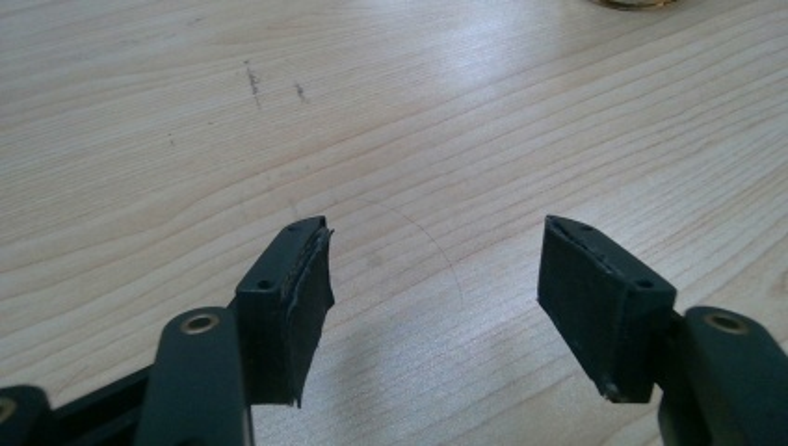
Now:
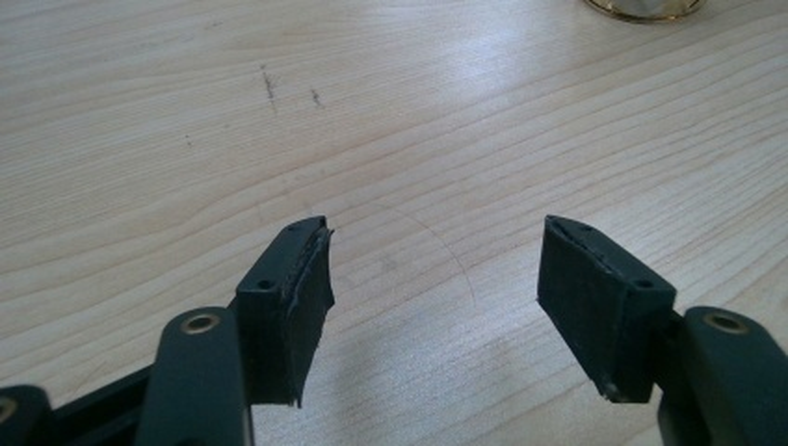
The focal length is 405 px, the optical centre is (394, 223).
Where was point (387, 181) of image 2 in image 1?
[373, 175]
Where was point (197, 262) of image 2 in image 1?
[181, 262]
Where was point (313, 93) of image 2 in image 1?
[297, 88]
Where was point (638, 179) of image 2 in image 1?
[626, 168]
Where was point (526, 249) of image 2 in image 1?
[514, 242]
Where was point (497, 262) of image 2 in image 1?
[484, 256]
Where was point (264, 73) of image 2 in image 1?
[248, 68]
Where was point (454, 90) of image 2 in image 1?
[440, 81]
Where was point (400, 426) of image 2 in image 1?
[386, 423]
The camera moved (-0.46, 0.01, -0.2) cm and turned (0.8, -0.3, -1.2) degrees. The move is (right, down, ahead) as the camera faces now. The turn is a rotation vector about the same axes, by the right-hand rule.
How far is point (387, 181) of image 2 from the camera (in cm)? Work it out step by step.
Match in image 1: (373, 175)
Lens distortion: small
With the camera's turn undone = (373, 175) rotated by (-0.8, 0.3, 1.2) degrees = (376, 180)
Shift in x = 376 - 387 = -11 px
Pixels from centre = 376 - 394 = -18 px
Depth = (focal length · move right - pixels from centre · move ahead) / shift = (405 · (-0.46) - (-18) · (-0.2)) / (-11) = (-186.3 - 3.6) / (-11) = -189.9 / (-11) = 17.3 cm
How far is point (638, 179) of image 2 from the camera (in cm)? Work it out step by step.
Match in image 1: (626, 168)
Lens distortion: small
With the camera's turn undone = (626, 168) rotated by (-0.8, 0.3, 1.2) degrees = (629, 178)
Shift in x = 629 - 638 = -9 px, too small to triangulate
Depth by eye ≈ 16.4 cm
